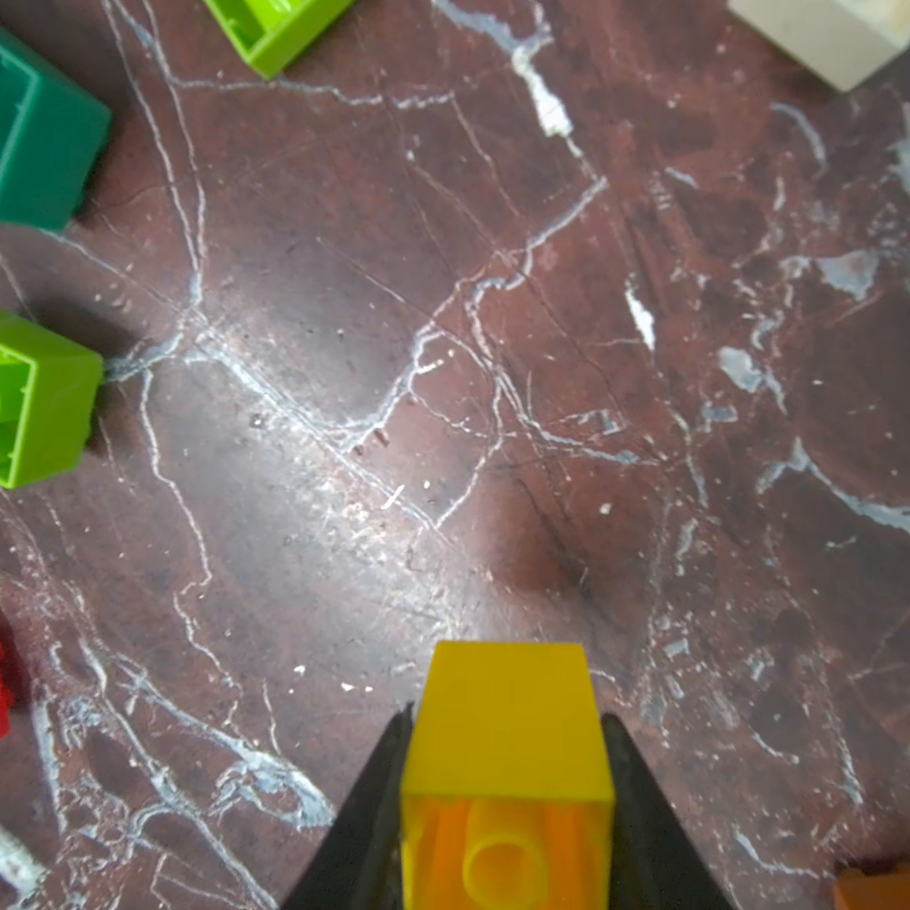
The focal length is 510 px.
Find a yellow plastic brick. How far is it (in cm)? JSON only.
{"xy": [506, 772], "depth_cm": 7.6}
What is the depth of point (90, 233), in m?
0.133
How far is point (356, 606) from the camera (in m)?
0.151
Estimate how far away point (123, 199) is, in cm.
13.1
